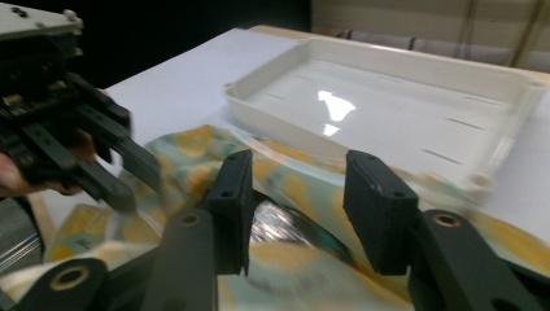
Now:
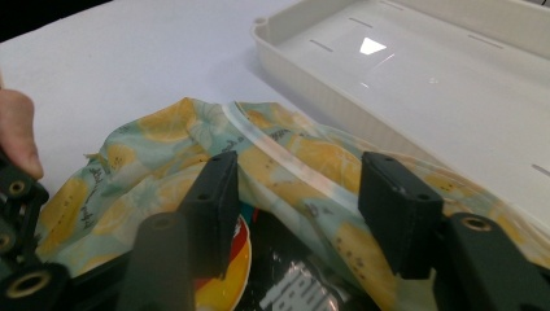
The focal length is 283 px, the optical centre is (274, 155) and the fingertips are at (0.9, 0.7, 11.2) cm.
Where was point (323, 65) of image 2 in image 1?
[280, 109]
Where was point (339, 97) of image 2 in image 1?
[298, 130]
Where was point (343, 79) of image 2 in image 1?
[296, 117]
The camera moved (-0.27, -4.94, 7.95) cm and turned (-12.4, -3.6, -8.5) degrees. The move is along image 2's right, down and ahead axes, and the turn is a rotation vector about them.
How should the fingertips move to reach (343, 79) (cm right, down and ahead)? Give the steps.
In image 1: (296, 117)
Lens distortion: small
With the camera's turn undone = (296, 117) rotated by (12.4, 3.6, 8.5) degrees = (326, 57)
Disparity in y = 57 - 79 = -22 px
Pixels from centre = 57 - 155 = -98 px
Depth = (focal length × move down - pixels from centre × move ahead) / disparity = (283 × (-4.94) - (-98) × 7.95) / (-22) = (-1398.02 - (-779.1)) / (-22) = -618.92 / (-22) = 28.1 cm
Right of the camera = (x - centre x) × depth / focal length = (343 - 274) × 28.1 / 283 = 6.9 cm
Down from the camera = (y - centre y) × depth / focal length = (79 - 155) × 28.1 / 283 = -7.5 cm
From the fingertips = (right, down, depth) - fingertips = (6.9, -7.5, 28.1) - (0.9, 0.7, 11.2) = (6.0, -8.2, 16.9) cm
Between the fingers? no
